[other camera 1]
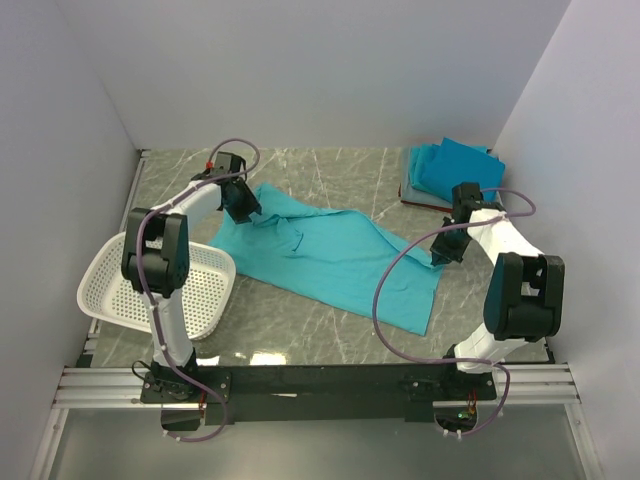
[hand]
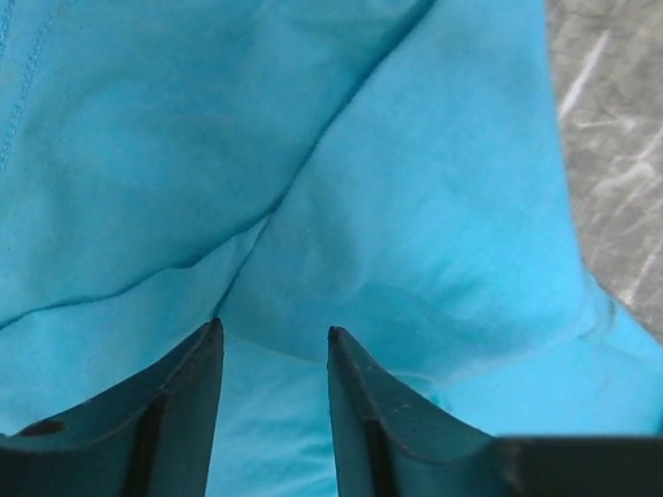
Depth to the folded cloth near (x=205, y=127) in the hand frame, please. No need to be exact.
15 cm.
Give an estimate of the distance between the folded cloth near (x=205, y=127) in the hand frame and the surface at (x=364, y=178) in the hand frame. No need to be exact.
5 cm.
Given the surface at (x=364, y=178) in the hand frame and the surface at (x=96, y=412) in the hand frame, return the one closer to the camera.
The surface at (x=96, y=412) in the hand frame.
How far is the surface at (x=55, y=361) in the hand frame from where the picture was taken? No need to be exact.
16 cm.
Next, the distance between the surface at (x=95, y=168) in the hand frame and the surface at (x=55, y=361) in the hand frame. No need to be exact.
7 cm.
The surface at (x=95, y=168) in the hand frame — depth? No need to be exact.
14 cm.
